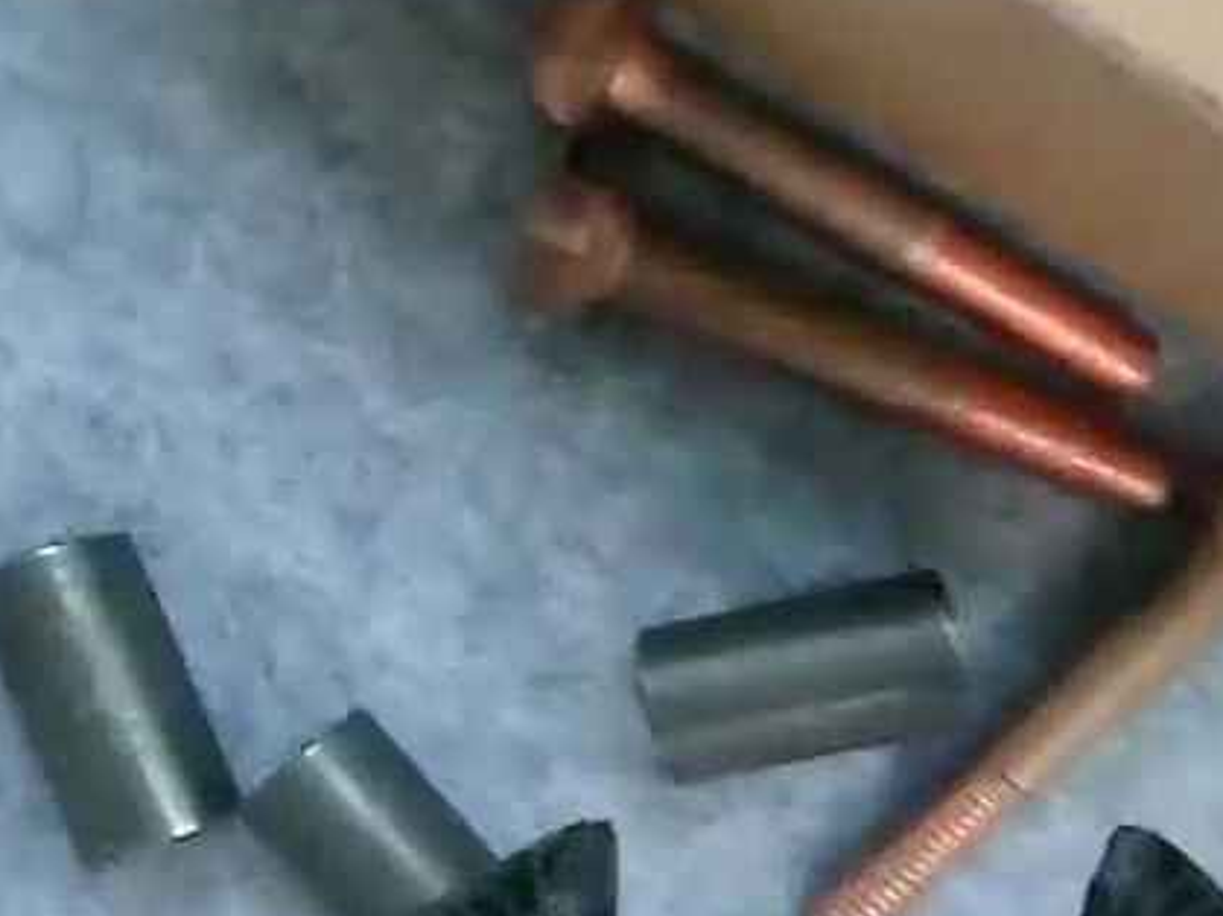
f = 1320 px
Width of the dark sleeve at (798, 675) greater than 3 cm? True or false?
False.
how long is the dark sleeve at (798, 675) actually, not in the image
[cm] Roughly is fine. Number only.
3
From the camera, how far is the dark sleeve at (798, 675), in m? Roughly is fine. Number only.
0.13
